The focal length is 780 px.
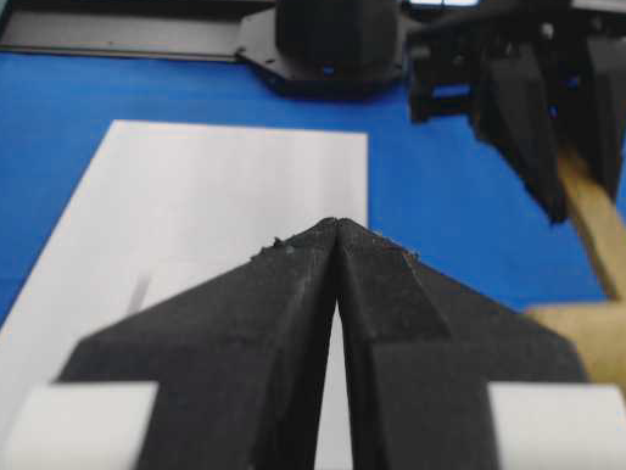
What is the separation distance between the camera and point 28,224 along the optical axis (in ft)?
1.858

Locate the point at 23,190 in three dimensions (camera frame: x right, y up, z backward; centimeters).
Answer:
(-22.3, 3.4, -60.0)

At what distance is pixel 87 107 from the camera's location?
708mm

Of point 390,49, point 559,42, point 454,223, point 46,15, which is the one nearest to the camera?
point 559,42

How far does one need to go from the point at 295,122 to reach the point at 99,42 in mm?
270

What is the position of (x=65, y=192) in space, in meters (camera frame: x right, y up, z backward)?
(-0.190, 0.032, -0.599)

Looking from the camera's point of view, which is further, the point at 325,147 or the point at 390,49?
the point at 390,49

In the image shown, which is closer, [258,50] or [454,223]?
[454,223]

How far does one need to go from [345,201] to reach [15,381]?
51.2 centimetres

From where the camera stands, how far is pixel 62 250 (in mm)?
542

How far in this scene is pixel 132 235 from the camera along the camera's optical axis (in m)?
0.556

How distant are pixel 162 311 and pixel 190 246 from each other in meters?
0.479

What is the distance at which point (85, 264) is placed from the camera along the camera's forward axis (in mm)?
130

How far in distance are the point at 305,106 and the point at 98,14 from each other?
32.0 cm

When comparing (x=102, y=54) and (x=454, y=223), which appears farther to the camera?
(x=102, y=54)

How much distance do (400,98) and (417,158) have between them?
0.111 meters

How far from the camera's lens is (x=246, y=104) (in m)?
0.727

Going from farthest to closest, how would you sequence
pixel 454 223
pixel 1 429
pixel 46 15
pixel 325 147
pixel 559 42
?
1. pixel 46 15
2. pixel 325 147
3. pixel 454 223
4. pixel 559 42
5. pixel 1 429

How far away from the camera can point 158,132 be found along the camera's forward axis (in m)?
0.678

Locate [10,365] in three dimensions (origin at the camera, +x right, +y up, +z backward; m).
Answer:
(-0.037, -0.016, -0.096)

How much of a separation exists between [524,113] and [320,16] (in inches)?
16.48

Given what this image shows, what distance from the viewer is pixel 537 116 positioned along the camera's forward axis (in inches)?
13.65

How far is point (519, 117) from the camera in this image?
34.9cm
